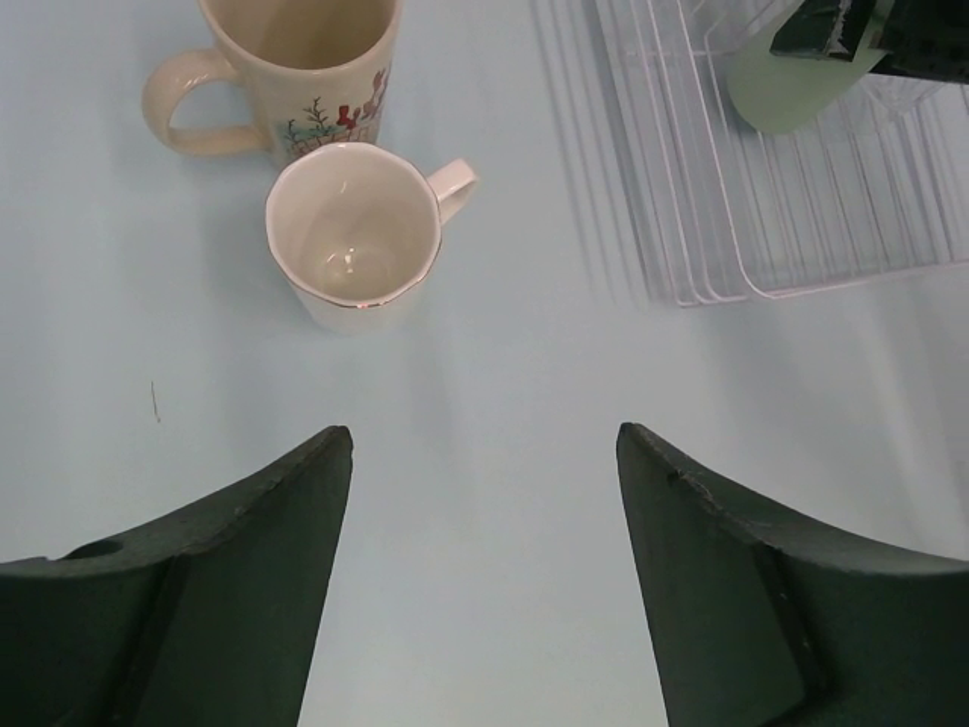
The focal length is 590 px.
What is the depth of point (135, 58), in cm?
38.1
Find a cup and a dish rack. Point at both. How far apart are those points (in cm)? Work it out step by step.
Cup: pixel (327, 41), depth ≈ 35.0 cm
Dish rack: pixel (745, 212), depth ≈ 46.5 cm
Offset in the image plane ≈ 30.8 cm
Depth offset = 46.5 − 35.0 = 11.5 cm
Distance = √(offset in the image plane² + depth offset²) = √(30.8² + 11.5²) = 32.9 cm
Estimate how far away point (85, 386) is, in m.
0.35
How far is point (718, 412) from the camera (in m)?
0.43
